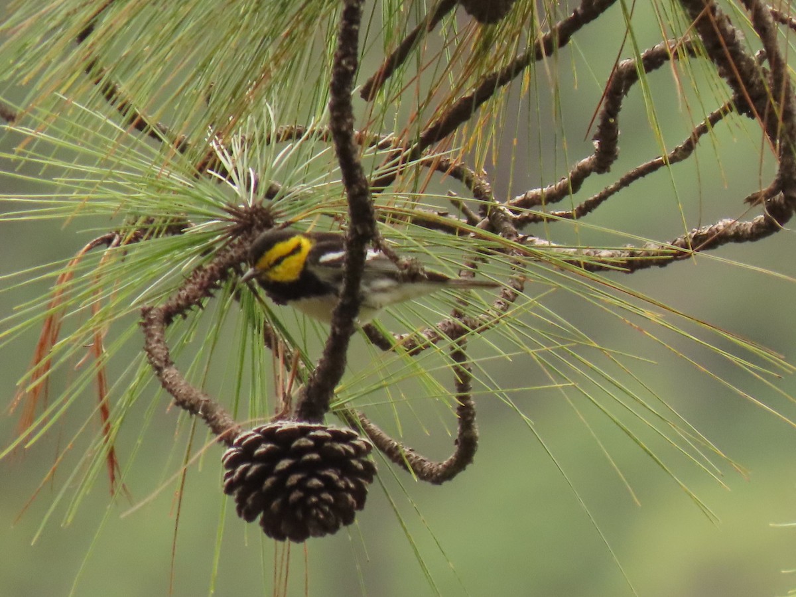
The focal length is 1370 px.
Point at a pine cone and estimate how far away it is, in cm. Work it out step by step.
Position in the image: (298, 478)
Endpoints: (224, 477), (373, 478)
Size in the image = sqrt((373 - 224)^2 + (478 - 477)^2) = 149 px
Physical size ≈ 5.8 cm
Distance from the camera = focal length * physical size / size in the image = 1370 * 5.8 / 149 = 53.3 cm
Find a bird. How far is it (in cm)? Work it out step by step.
Position in the image: (322, 274)
Endpoints: (250, 262), (496, 286)
Size in the image = sqrt((496 - 250)^2 + (286 - 262)^2) = 247 px
Physical size ≈ 12.9 cm
Distance from the camera = focal length * physical size / size in the image = 1370 * 12.9 / 247 = 71.6 cm
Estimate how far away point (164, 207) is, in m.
0.624
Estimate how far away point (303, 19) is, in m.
0.562
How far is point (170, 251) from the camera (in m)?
0.629
